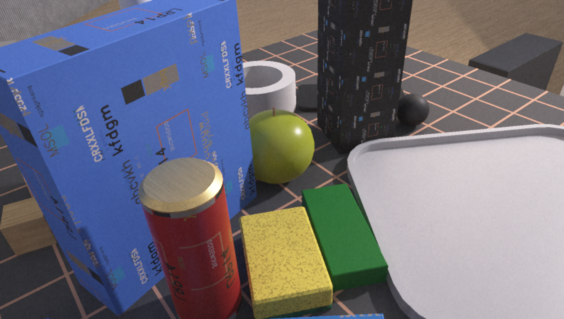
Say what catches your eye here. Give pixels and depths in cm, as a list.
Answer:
- ball [412, 109]: 52.0 cm
- sponge [284, 265]: 33.2 cm
- box [344, 238]: 36.2 cm
- block [26, 226]: 38.0 cm

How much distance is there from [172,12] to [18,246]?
0.27 m

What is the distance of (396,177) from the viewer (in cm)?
45.7

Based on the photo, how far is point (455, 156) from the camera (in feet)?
1.59

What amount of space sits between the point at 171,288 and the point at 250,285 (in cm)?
6.0

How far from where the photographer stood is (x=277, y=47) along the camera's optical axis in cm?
80.2

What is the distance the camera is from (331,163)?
0.49 meters

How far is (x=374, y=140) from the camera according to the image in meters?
0.50

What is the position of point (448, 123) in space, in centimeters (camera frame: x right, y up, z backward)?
(22.3, 4.9, -55.0)

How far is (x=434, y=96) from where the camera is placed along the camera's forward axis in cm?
61.3

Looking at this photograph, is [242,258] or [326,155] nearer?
[242,258]

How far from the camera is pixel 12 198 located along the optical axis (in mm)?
462

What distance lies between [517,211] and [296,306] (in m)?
0.25

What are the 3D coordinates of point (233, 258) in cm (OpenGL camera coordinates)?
(-3.5, -7.2, -29.7)

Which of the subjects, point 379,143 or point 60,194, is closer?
point 60,194

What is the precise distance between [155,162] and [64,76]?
0.10m

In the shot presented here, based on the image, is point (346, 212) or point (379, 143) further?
point (379, 143)

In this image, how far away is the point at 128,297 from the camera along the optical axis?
1.098ft
